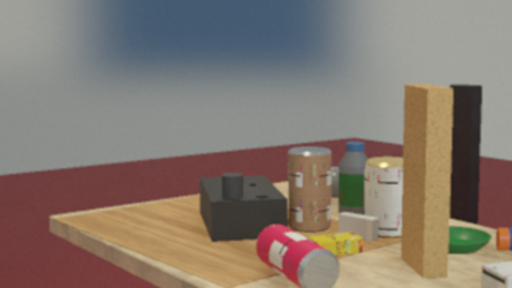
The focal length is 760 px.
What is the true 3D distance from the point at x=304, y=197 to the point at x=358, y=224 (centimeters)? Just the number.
9.1
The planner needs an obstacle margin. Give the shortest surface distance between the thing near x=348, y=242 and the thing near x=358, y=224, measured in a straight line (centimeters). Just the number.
4.0
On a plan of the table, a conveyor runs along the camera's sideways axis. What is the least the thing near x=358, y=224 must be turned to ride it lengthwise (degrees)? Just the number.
40
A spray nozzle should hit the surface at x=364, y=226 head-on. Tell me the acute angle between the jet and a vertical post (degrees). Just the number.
89
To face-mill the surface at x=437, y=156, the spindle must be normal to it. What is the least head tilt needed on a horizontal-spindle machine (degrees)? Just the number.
0
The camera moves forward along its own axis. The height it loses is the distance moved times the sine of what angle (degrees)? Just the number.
8
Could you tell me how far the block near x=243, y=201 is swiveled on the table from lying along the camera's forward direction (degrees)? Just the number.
9
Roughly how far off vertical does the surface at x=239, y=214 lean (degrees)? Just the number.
0
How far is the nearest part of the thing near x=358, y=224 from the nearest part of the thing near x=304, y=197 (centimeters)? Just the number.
2.9
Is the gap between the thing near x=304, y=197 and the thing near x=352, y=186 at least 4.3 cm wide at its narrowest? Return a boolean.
True
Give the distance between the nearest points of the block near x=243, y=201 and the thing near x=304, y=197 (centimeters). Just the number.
1.2
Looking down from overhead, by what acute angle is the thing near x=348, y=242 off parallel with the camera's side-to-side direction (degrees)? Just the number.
22
